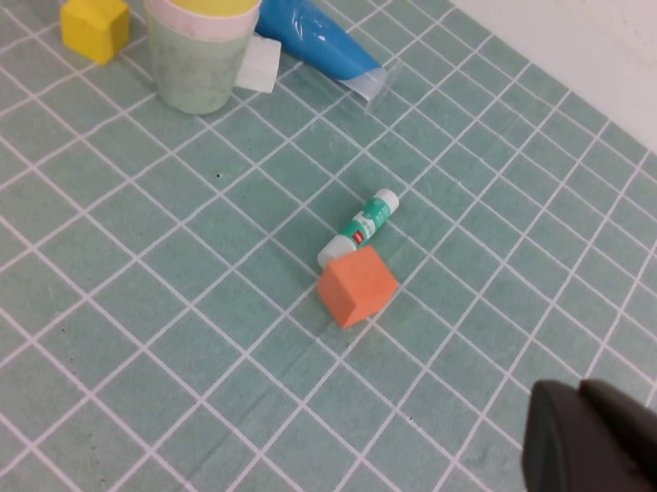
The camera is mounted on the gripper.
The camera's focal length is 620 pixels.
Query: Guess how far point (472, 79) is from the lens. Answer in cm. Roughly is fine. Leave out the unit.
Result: 61
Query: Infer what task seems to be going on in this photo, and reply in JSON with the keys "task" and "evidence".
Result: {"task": "possibly picking up or sorting small objects on a tiled surface", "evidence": "several small items lie on the tiles, and a dark object that may be part of the gripper shows at the lower right edge"}
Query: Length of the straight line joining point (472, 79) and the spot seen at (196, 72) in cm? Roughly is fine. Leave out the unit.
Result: 29
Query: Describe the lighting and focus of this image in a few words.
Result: Soft, even lighting; mostly clear focus.
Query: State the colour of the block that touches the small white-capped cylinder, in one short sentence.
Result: The block is orange.
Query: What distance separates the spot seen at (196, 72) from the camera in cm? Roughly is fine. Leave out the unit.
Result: 45
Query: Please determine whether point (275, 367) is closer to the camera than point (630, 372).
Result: yes
